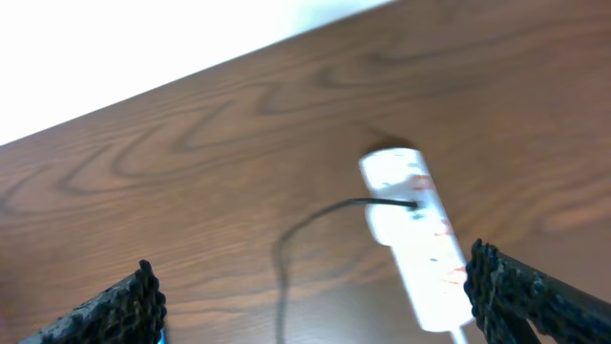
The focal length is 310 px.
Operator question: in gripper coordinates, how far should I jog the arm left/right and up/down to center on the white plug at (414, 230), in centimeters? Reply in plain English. To line the gripper up with the white plug at (414, 230) in its own frame, it should move 11.6 centimeters to the right and 12.0 centimeters down.
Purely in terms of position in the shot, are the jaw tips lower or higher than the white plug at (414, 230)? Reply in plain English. The jaw tips are lower in the shot.
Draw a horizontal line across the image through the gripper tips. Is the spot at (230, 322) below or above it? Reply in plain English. The spot at (230, 322) appears below the gripper tips in the image.
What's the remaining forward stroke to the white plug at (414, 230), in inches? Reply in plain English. Ignoring sideways offset, the white plug at (414, 230) is ahead of the fingertips along the gripper's axis by 7.7 inches.
